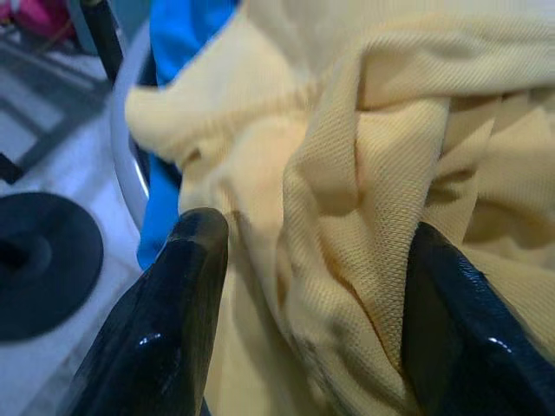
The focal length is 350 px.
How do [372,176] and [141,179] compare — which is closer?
[372,176]

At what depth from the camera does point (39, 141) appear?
827 mm

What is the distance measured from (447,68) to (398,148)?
2.7 centimetres

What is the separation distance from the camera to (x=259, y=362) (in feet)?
0.354

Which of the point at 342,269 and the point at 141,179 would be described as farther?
the point at 141,179

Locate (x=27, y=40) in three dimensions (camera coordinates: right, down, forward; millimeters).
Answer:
(-661, -439, 908)

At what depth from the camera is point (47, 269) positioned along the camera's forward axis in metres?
0.717

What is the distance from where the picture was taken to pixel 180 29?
0.629 feet

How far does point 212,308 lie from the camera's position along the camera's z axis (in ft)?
0.253

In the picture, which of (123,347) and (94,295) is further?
(94,295)

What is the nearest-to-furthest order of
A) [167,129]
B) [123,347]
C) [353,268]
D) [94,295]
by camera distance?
[123,347], [353,268], [167,129], [94,295]

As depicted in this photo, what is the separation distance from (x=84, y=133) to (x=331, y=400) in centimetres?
94.1

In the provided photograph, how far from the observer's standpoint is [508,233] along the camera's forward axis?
105mm

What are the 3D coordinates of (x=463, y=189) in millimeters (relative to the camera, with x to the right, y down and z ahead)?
(53, -5, 101)

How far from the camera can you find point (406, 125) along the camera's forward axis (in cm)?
8.4

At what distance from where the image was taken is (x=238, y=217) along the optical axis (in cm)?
10.5

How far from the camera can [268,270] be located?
9.1 centimetres

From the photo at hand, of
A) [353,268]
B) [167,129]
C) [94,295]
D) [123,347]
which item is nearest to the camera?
[123,347]

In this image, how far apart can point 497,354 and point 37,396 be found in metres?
0.829

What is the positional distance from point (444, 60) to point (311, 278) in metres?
0.064

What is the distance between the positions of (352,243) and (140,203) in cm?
11.6

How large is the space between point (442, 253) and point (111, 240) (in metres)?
0.820

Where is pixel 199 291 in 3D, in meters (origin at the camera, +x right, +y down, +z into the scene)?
(-0.016, 0.016, 0.068)
